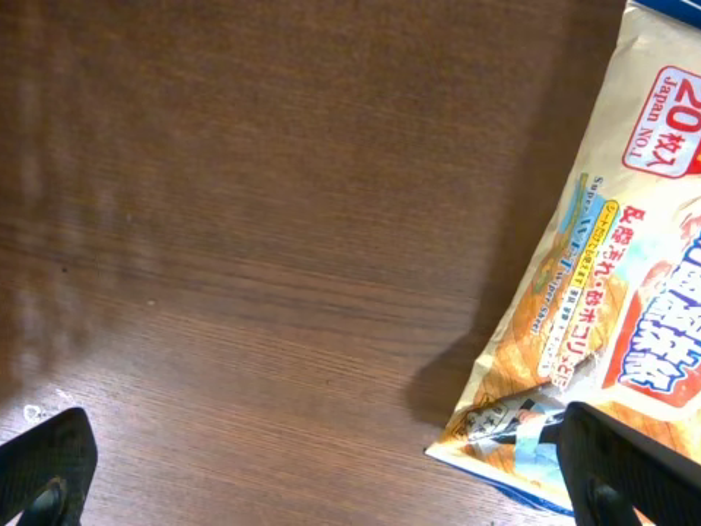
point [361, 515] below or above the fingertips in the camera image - below
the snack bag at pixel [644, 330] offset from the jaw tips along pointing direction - 4 inches
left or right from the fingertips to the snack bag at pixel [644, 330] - right
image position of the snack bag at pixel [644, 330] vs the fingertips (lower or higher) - higher
